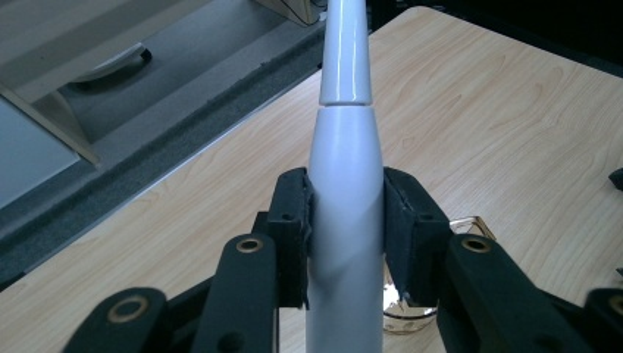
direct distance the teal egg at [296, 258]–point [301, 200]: No teal egg visible.
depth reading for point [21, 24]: 937 mm.
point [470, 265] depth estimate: 64 mm.
